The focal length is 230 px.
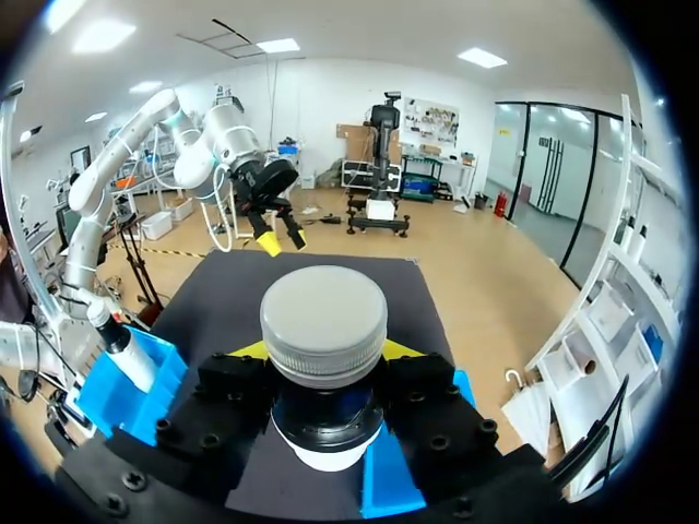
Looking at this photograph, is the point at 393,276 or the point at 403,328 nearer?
the point at 403,328

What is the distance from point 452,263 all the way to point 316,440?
2324 millimetres

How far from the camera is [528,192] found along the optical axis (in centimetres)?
277.3

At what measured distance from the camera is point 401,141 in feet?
12.17

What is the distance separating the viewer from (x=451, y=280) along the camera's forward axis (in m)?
1.87

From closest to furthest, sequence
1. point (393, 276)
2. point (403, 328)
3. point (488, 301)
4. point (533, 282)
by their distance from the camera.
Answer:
1. point (403, 328)
2. point (393, 276)
3. point (488, 301)
4. point (533, 282)

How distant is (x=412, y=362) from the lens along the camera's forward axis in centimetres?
8.2

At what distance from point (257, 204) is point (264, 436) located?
391 millimetres

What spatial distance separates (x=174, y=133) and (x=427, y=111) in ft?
13.91

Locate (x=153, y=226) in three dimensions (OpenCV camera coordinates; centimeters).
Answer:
(-211.0, -33.7, 202.6)

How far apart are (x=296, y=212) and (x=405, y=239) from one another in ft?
4.67

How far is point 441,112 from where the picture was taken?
3355 millimetres

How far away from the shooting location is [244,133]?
39.3 centimetres

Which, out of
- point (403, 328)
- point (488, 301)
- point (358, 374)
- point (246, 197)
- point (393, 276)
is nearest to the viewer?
point (358, 374)

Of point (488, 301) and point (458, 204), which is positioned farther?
point (458, 204)

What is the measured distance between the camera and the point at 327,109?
344.3 cm

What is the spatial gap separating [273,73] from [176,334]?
4.39m

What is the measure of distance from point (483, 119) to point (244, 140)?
490.2 centimetres

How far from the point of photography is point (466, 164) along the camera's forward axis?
3718mm

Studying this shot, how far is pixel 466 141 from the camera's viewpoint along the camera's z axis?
3580 mm

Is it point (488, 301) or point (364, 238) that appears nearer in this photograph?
point (488, 301)

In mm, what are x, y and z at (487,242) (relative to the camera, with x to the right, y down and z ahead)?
(1911, -164, 2489)

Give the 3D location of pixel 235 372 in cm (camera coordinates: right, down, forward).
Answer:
(-3.6, 4.1, 6.8)
